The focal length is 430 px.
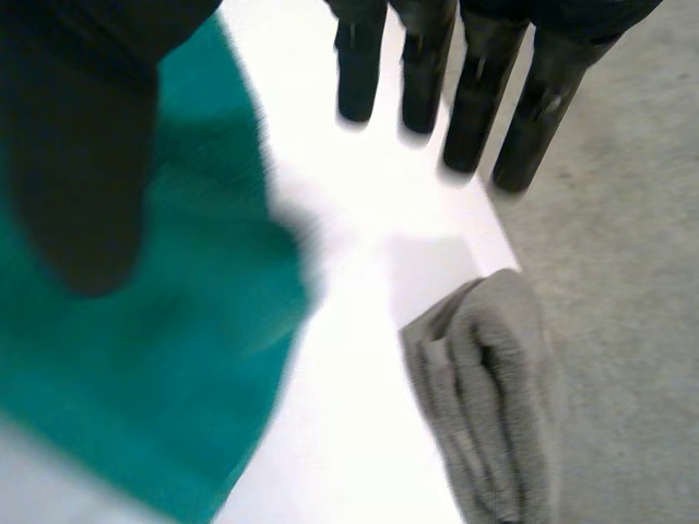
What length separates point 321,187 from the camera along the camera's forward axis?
317 mm

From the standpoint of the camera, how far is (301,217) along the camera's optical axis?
288 millimetres

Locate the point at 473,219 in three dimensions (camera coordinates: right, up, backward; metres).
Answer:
(0.167, 0.050, -0.561)

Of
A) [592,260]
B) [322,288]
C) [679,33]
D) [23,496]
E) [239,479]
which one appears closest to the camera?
[23,496]

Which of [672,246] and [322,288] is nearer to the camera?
[322,288]

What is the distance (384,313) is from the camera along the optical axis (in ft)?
1.053

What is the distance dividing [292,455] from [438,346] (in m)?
0.132

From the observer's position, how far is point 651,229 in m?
0.560

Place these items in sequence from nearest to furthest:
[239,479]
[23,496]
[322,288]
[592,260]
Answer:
1. [23,496]
2. [239,479]
3. [322,288]
4. [592,260]

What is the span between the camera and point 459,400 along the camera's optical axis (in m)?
0.300

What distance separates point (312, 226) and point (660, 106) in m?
0.489

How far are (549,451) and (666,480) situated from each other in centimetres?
54.9

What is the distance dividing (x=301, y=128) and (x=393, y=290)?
14.3cm

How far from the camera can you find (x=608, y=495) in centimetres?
70.2

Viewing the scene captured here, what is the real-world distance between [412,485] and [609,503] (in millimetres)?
633

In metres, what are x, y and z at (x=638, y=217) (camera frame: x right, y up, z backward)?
(0.387, 0.054, -0.563)

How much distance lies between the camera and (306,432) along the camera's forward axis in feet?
0.760

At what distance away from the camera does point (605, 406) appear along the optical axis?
0.661 m

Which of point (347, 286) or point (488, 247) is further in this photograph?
point (488, 247)

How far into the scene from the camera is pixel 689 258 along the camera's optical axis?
1.800 ft

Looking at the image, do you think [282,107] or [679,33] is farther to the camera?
[679,33]

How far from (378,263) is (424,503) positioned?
0.171 metres

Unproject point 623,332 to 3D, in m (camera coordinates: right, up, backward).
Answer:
(0.401, -0.107, -0.616)
